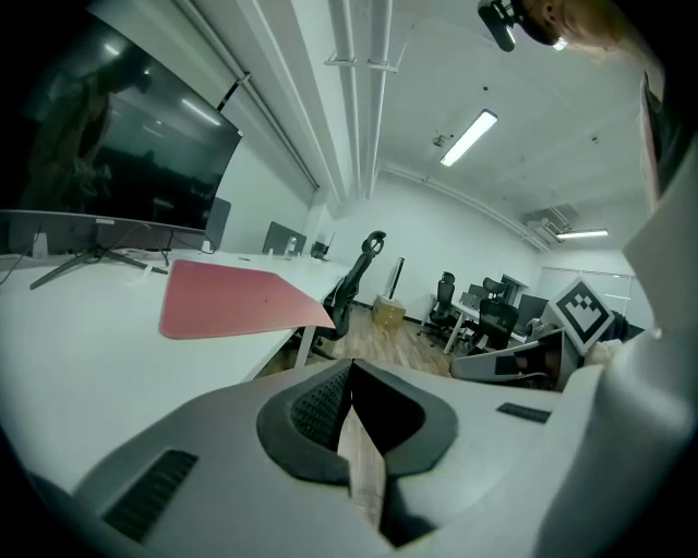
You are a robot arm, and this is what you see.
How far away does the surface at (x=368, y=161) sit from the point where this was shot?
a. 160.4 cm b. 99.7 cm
a

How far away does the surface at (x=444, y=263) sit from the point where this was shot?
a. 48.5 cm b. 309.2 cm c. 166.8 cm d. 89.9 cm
b

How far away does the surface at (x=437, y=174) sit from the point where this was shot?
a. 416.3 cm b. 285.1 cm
b

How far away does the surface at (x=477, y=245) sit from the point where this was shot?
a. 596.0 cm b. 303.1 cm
b

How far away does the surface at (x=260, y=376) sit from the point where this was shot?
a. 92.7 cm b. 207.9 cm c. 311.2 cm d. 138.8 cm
a

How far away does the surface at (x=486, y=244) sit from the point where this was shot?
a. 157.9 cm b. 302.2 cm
b

